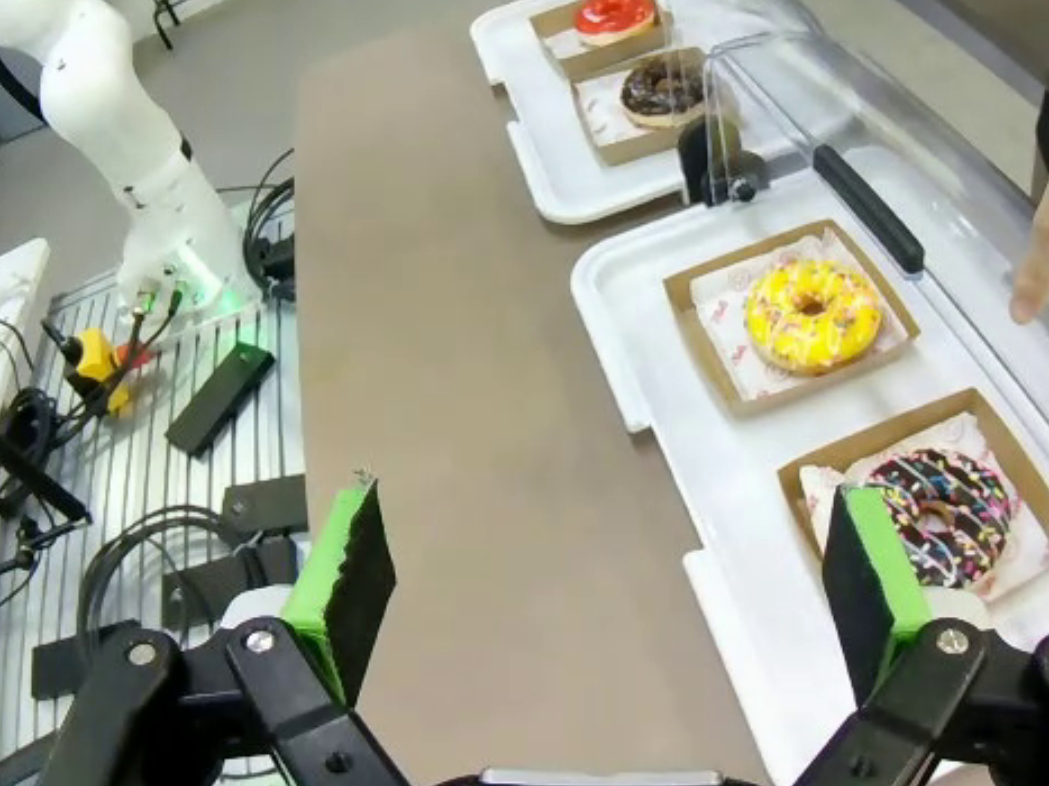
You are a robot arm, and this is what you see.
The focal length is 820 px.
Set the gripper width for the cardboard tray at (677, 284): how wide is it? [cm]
15 centimeters
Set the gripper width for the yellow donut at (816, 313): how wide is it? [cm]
9 centimeters
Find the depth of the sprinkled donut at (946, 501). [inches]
17 inches
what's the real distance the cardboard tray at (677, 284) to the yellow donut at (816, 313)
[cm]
11 centimeters
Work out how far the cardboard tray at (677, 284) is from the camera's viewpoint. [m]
0.60 meters
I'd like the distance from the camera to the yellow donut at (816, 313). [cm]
57 centimeters
